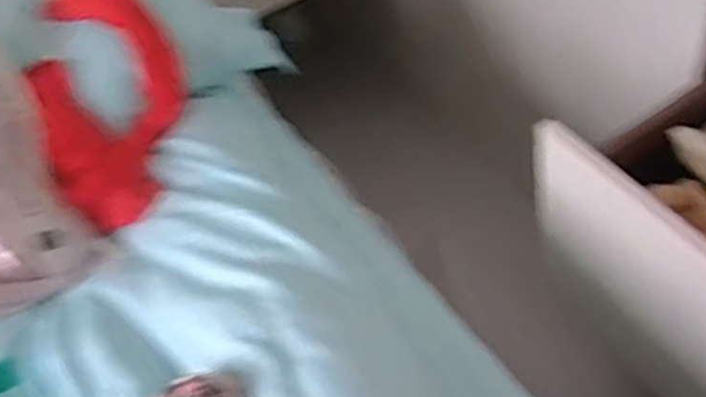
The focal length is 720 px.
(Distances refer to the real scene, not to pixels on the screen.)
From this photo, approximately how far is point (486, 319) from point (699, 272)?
3.663 feet

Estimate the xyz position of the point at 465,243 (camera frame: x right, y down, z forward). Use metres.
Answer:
(0.271, 0.107, 1.715)

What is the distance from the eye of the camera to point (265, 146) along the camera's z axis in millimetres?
949

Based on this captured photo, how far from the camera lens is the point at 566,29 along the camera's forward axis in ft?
4.220

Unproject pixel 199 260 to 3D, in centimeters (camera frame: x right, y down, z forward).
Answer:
(-14.5, 6.5, 76.5)

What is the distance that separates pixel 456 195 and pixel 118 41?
92.5 centimetres

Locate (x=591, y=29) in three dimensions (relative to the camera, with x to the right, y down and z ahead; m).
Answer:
(0.417, -0.296, 1.247)

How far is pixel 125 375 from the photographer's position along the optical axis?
2.367 ft

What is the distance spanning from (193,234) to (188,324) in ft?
0.351

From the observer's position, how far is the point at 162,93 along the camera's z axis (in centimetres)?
91.9

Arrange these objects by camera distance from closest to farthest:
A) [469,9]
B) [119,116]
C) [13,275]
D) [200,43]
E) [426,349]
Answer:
[426,349] < [13,275] < [119,116] < [200,43] < [469,9]

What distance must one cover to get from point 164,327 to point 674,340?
0.537 meters

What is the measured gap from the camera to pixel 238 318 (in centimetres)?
70.0

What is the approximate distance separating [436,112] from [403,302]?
3.089 ft

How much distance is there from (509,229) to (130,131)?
964mm

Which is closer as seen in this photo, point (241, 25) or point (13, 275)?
point (13, 275)

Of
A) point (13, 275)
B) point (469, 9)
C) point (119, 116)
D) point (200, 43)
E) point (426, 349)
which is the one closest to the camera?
point (426, 349)

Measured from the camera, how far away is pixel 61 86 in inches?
35.44

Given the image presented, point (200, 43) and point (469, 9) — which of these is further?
point (469, 9)

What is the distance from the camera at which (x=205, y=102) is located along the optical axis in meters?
0.948

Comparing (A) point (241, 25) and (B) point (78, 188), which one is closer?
(B) point (78, 188)

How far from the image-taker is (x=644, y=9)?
1.114m

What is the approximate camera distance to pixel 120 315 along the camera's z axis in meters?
0.772
